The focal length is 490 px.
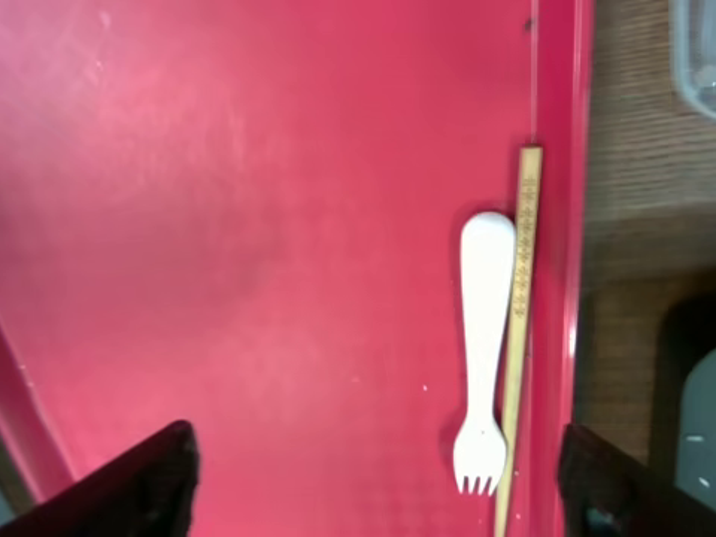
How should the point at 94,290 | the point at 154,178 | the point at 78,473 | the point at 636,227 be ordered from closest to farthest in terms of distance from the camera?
1. the point at 636,227
2. the point at 154,178
3. the point at 94,290
4. the point at 78,473

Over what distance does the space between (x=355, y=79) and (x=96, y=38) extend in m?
0.105

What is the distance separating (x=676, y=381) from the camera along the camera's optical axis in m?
0.218

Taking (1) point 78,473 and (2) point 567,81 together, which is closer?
(2) point 567,81

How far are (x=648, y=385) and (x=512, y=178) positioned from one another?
0.122 metres

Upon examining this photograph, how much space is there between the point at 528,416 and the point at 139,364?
20.2 centimetres

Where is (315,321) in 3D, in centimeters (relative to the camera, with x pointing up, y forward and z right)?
(-2.5, 23.2, -2.0)

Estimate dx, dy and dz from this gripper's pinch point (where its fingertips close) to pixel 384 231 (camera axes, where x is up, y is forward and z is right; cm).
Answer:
(5.0, 11.5, 0.8)

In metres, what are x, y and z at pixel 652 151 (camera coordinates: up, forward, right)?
(0.045, 0.182, 0.114)

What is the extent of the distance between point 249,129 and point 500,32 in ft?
0.341

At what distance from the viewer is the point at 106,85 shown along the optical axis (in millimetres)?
202

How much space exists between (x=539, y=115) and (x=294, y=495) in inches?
9.43

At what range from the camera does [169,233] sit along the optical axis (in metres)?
0.225

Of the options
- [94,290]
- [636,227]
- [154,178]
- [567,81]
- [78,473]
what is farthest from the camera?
[78,473]

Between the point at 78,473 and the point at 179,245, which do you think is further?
the point at 78,473

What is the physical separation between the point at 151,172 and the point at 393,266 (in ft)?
0.372

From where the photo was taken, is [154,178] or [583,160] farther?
[154,178]

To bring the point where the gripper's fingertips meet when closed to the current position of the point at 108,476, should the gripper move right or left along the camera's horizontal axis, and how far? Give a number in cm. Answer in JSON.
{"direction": "left", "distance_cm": 3.9}

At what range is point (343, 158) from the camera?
0.200m

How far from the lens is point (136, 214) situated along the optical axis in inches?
8.79

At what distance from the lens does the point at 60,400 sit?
0.906 ft

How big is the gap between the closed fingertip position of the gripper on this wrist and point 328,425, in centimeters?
17.0

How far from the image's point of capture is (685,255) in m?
0.196

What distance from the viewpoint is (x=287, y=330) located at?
0.236 m

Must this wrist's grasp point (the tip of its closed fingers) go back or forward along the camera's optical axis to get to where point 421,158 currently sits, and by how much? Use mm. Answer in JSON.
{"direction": "forward", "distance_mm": 100}

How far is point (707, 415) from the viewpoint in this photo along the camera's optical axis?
219 millimetres

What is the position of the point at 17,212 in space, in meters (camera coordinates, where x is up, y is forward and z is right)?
(0.026, 0.232, -0.160)
